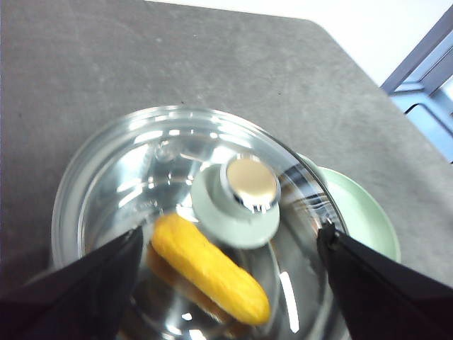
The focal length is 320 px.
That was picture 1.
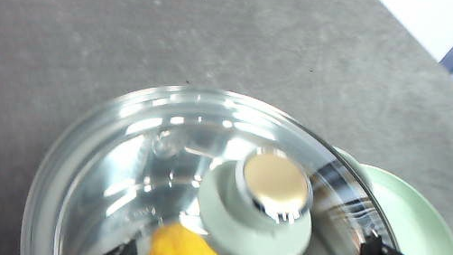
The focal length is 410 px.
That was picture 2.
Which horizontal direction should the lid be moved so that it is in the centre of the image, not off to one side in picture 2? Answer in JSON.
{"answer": "right"}
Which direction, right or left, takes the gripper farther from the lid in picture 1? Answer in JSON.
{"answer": "right"}
